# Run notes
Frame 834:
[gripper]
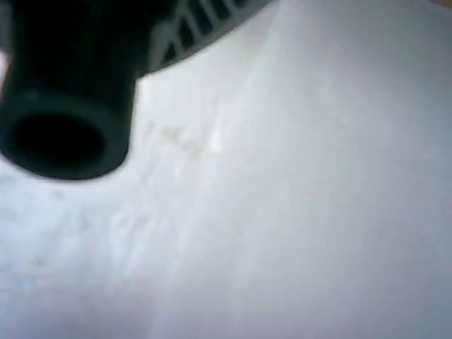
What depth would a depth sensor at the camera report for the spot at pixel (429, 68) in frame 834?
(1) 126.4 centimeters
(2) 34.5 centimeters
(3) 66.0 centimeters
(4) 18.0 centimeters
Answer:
4
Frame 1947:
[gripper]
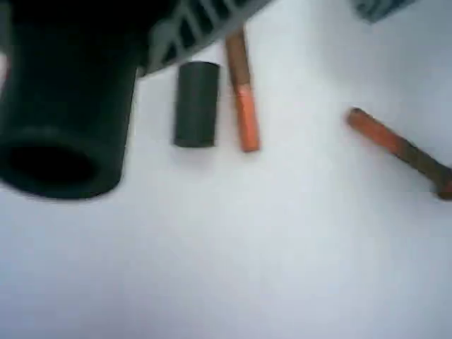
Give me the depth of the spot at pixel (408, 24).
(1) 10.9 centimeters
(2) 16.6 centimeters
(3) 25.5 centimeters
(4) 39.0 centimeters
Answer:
3
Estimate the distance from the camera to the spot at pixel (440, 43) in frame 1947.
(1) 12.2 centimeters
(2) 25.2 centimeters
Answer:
2
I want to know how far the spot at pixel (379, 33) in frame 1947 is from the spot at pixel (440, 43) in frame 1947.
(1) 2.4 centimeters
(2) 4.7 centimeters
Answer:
2
